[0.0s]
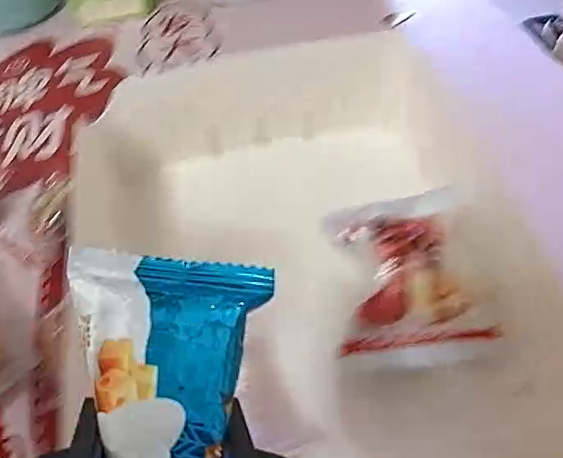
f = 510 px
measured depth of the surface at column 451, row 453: 9.6 inches.
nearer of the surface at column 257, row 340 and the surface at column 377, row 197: The surface at column 257, row 340.
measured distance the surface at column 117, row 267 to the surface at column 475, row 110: 15.3 inches.
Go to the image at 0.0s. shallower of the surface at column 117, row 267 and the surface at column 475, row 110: The surface at column 117, row 267.
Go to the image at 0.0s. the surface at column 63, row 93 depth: 18.7 inches.
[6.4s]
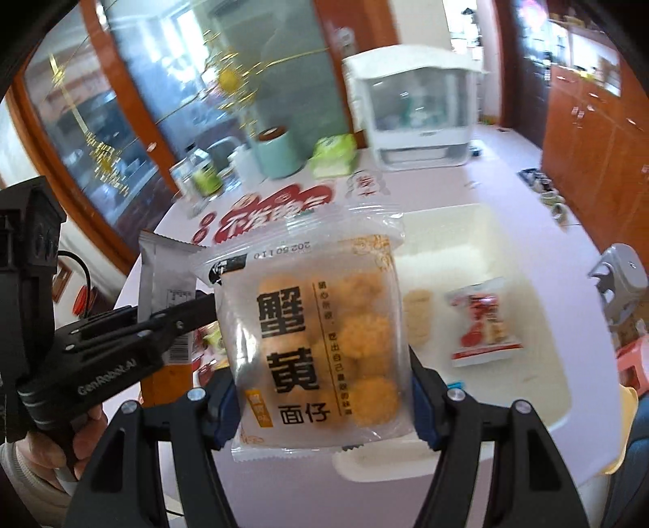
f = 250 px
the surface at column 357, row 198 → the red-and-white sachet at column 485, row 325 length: 14.5 inches.
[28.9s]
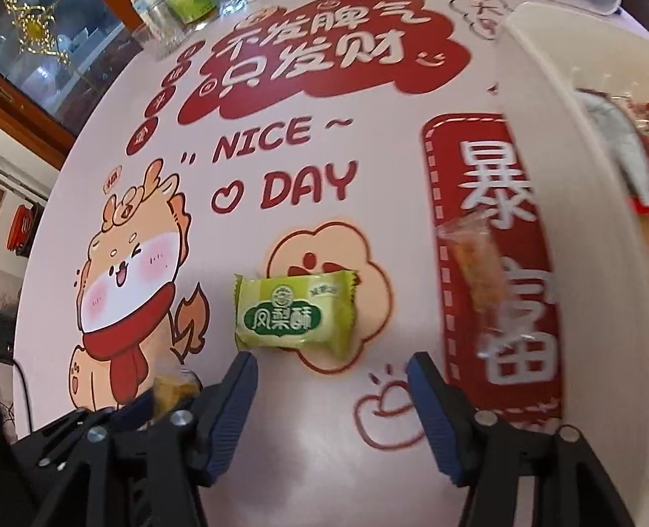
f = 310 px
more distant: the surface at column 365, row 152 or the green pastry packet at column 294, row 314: The surface at column 365, row 152.
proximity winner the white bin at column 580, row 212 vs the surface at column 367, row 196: The white bin at column 580, row 212.
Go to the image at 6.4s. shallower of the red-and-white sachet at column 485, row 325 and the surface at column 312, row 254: The surface at column 312, row 254.
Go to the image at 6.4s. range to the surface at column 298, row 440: 3.2 inches.
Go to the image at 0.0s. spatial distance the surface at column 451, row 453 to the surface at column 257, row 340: 5.2 inches.
